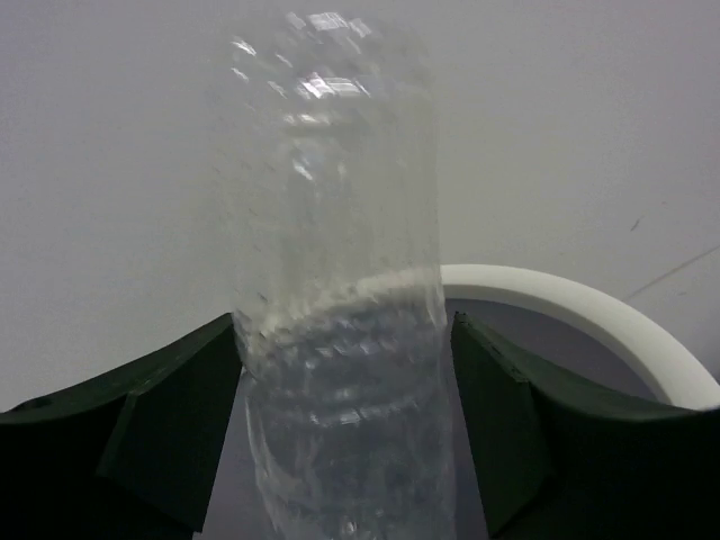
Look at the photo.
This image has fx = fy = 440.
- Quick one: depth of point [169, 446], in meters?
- About 0.096 meters
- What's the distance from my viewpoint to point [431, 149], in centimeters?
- About 29.4 centimeters
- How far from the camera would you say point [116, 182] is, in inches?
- About 9.8 inches
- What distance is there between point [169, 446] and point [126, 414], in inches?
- About 0.8 inches
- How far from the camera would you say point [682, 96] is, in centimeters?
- About 34.0 centimeters
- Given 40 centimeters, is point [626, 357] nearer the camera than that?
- Yes
